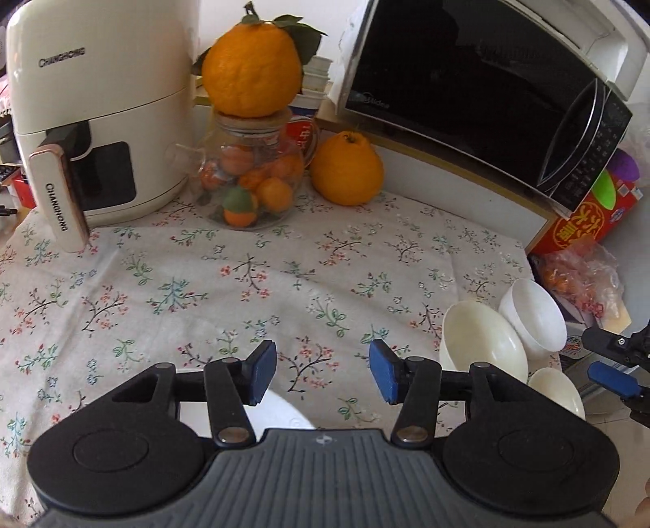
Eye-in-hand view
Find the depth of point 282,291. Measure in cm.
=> approx. 29.8 cm
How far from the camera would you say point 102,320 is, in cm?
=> approx. 22.8 cm
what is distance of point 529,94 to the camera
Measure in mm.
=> approx. 300 mm
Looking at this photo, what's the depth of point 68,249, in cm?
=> approx. 22.6 cm
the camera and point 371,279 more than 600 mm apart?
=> no
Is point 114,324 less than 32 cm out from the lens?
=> yes
